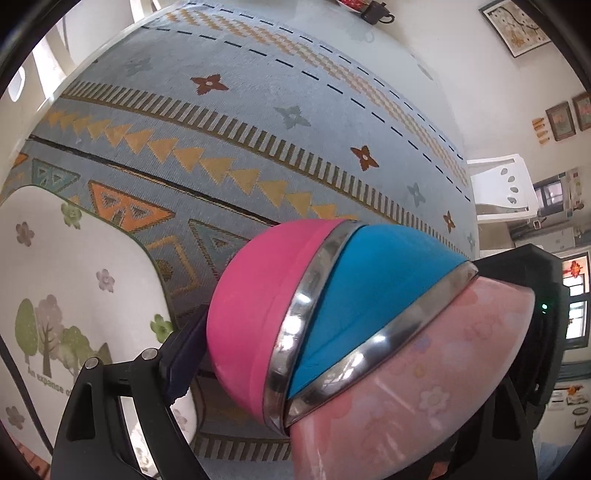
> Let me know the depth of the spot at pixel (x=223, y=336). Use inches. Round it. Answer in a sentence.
I'd say 3 inches.
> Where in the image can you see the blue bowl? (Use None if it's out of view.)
(x=376, y=288)
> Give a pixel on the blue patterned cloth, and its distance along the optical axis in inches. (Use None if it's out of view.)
(x=259, y=122), 8 inches
